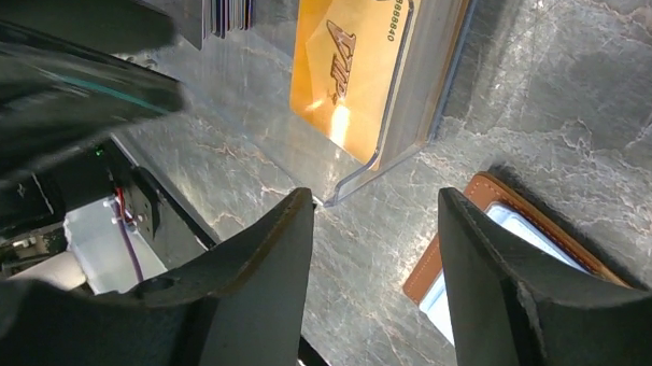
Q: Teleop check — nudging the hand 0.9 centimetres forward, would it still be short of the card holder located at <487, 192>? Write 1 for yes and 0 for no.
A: 1
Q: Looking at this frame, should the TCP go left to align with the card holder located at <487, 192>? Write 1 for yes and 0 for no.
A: 0
